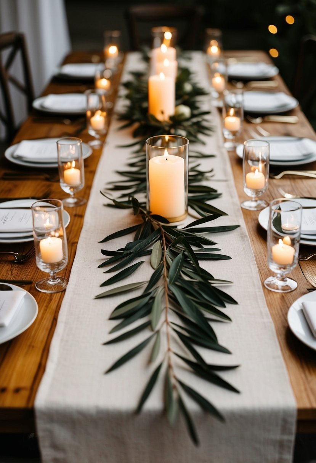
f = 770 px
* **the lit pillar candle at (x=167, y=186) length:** 0.5 feet
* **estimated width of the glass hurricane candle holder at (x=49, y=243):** 0.2 feet
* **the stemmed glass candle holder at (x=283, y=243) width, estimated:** 0.2 feet
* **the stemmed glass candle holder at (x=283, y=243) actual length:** 0.6 feet
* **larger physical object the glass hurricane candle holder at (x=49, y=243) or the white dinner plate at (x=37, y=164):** the white dinner plate
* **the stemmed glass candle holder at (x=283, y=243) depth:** 4.9 feet
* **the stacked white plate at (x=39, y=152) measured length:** 0.8 feet
